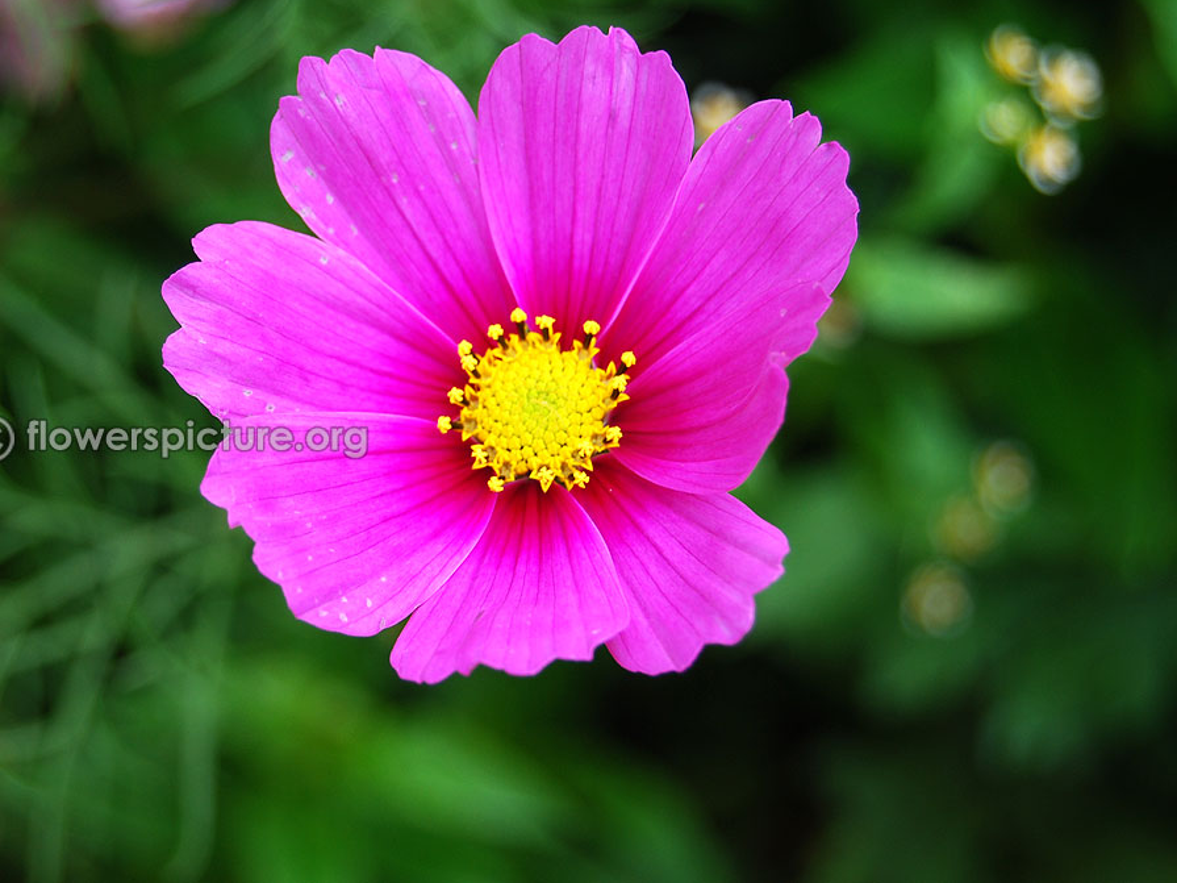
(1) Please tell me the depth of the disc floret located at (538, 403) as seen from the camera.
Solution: Approximately 18.0 centimeters
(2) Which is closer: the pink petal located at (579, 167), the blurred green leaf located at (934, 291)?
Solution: The pink petal
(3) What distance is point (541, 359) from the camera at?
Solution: Approximately 18.4 centimeters
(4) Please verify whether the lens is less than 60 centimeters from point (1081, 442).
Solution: Yes
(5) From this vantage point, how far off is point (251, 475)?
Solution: Approximately 16.2 centimeters
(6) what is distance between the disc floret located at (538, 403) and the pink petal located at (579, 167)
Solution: Approximately 2.5 centimeters
